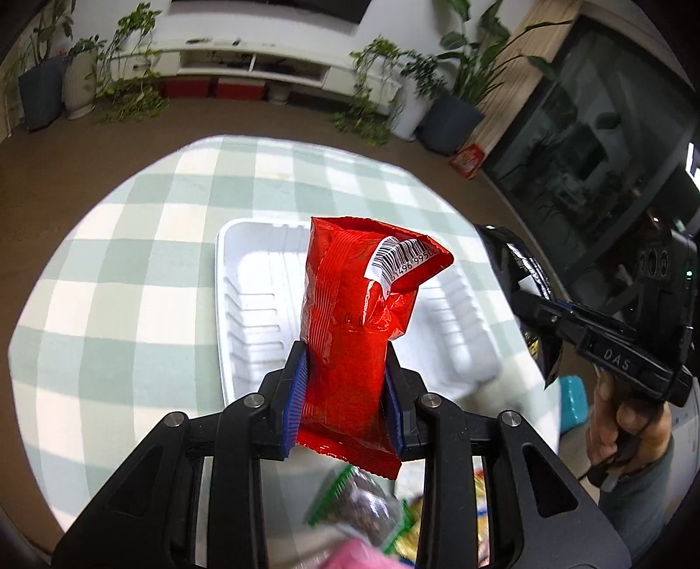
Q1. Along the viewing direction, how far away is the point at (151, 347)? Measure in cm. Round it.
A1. Around 18 centimetres

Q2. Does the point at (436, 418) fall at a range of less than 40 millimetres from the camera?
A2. Nope

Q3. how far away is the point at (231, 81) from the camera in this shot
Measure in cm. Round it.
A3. Around 136 centimetres

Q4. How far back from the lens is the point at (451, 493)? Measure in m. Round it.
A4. Around 0.04 metres

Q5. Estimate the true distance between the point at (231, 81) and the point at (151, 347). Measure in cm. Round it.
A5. Around 194 centimetres

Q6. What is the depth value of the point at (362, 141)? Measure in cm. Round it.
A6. Around 168 centimetres

